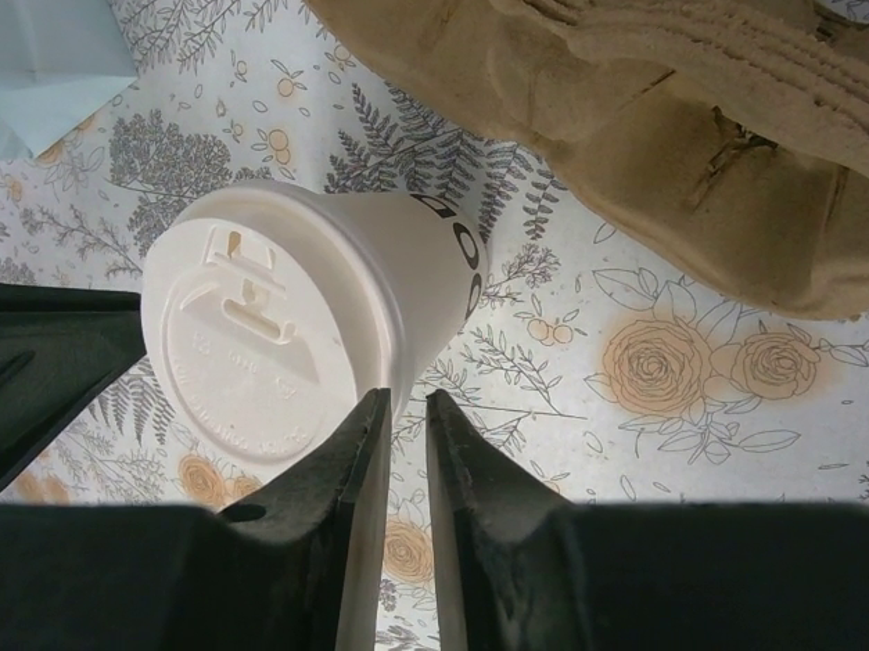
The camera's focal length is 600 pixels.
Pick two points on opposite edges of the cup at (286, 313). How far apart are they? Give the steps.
Real size ≈ 12.8 cm
Edges: (157, 375), (471, 225)
Size in pixels = √((471 − 157)² + (375 − 225)²) = 348 px
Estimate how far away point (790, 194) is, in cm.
18.9
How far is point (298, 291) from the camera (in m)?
0.15
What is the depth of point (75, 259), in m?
0.38
